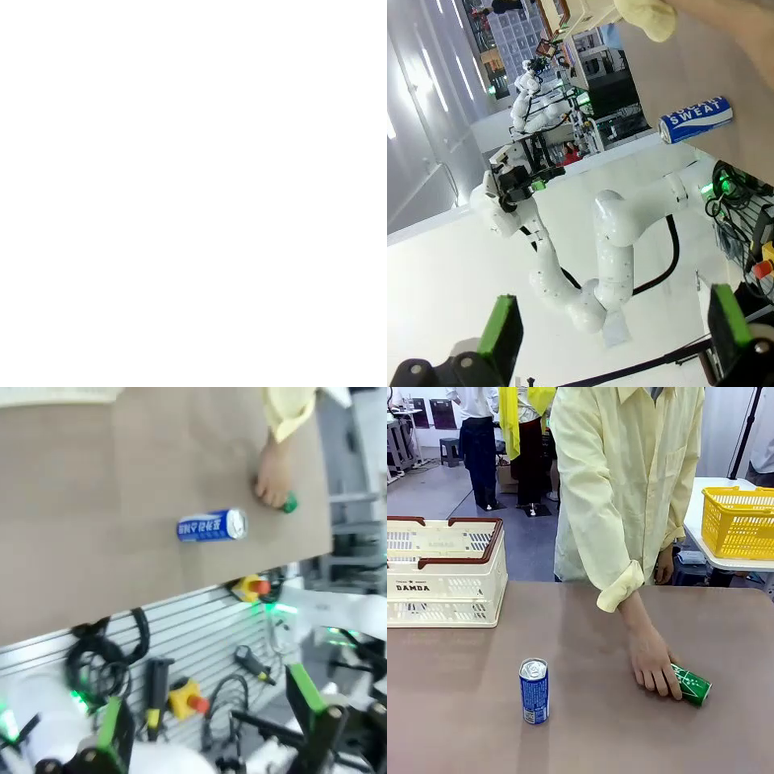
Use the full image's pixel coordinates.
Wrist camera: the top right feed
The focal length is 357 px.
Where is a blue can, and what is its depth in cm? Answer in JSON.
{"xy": [695, 120], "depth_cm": 59.8}
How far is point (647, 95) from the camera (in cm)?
102.2
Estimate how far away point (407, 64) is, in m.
3.633
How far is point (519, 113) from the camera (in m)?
3.279
